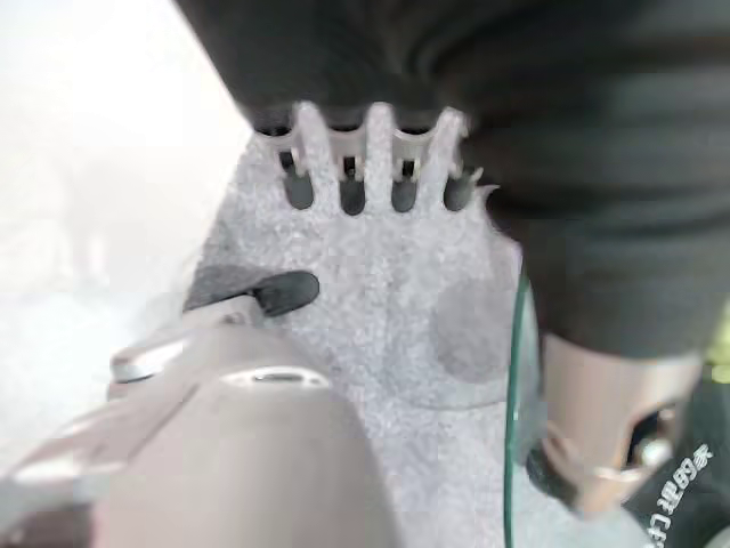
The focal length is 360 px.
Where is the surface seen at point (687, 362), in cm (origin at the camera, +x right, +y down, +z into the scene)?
(9.3, 2.0, 10.4)

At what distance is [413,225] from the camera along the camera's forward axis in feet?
2.15

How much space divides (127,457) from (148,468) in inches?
0.49

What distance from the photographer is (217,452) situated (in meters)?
0.12

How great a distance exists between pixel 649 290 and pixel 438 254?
23.19 inches

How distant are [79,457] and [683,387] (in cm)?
20.9

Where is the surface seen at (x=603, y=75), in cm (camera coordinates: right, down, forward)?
(3.7, -3.5, 5.7)

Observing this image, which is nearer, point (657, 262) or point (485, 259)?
point (657, 262)

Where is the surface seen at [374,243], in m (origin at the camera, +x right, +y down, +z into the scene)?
(0.005, -0.090, 0.645)

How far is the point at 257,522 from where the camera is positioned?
104mm

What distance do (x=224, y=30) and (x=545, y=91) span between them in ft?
0.27

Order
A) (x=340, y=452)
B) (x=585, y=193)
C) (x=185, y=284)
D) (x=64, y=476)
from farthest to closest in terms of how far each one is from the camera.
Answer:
(x=185, y=284) → (x=340, y=452) → (x=64, y=476) → (x=585, y=193)

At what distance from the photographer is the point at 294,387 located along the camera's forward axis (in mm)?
197

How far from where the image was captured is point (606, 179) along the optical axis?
68 millimetres

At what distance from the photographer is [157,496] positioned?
108 mm

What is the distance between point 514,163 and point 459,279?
611 millimetres

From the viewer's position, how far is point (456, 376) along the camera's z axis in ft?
2.23

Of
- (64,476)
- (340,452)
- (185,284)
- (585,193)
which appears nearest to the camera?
(585,193)

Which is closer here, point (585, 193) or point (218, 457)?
point (585, 193)

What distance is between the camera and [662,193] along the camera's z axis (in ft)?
0.22

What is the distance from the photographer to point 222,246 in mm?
597

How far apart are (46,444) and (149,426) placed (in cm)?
5.2

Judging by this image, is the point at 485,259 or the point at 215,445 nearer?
the point at 215,445
